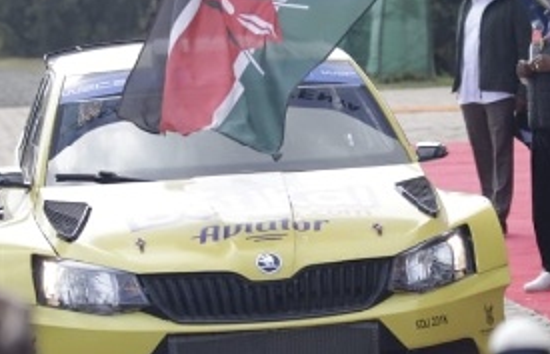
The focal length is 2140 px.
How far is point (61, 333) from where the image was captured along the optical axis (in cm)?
822

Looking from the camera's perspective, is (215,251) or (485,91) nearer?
(215,251)

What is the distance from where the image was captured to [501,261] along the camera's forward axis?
878 centimetres

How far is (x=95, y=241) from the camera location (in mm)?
8468

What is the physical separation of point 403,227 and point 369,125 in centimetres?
115

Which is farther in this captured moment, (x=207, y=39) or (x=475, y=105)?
(x=475, y=105)

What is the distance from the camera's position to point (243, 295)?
8.28 m

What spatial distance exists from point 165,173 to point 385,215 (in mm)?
1094

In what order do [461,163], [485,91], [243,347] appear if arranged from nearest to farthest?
[243,347]
[485,91]
[461,163]

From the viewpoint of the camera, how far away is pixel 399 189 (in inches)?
354

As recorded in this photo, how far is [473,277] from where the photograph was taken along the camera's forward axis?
8652mm

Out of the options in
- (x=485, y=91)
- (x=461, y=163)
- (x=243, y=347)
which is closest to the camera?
(x=243, y=347)

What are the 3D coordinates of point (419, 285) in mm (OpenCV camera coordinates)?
(570, 428, 8480)

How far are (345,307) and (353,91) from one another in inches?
68.7

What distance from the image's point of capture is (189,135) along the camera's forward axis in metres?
9.07

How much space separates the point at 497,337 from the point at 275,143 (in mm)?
6417

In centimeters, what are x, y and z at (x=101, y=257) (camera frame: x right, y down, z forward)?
(-67, 31, 837)

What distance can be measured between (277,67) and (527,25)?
6240mm

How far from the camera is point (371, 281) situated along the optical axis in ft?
27.6

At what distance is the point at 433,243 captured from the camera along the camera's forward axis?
28.2ft

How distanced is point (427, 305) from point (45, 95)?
251cm

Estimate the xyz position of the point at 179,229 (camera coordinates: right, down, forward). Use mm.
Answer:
(-377, 205, 8500)

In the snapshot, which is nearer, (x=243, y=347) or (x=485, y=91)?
(x=243, y=347)
